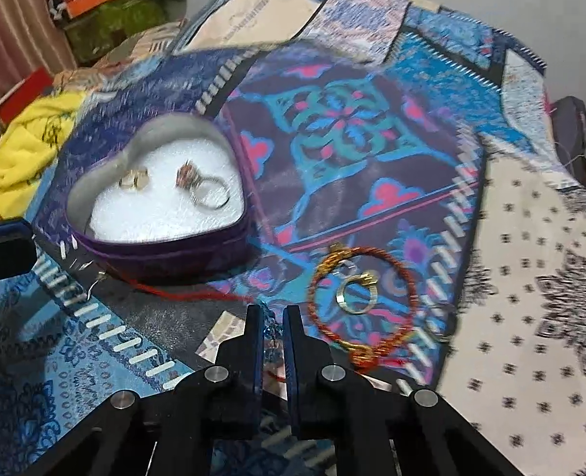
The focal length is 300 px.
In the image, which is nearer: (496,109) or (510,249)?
(510,249)

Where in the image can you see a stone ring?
(202, 188)

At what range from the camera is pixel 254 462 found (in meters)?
0.094

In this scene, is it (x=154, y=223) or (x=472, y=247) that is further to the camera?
(x=472, y=247)

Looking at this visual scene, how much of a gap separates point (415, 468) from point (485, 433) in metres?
0.081

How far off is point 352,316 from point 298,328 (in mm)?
48

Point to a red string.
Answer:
[189,296]

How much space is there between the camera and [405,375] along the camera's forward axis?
12.4 centimetres

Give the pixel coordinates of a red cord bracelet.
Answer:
[362, 297]

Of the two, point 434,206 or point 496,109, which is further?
point 496,109

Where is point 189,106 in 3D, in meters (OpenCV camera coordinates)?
(-0.083, -0.109, 0.218)

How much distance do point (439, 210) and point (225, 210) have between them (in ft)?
0.409

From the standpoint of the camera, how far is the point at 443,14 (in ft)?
1.504

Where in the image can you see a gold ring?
(134, 179)

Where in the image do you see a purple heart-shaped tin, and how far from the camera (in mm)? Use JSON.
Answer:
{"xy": [161, 249], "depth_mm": 119}

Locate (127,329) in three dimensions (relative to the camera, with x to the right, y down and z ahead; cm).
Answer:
(-7.9, 4.4, 12.4)

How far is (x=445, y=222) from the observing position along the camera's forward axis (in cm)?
16.4

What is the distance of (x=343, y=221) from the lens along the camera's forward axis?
0.168 metres

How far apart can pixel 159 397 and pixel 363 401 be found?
5.4 cm

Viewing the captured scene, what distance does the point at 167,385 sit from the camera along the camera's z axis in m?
0.113

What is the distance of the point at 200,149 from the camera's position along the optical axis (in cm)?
16.3

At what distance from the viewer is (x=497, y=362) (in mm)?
122
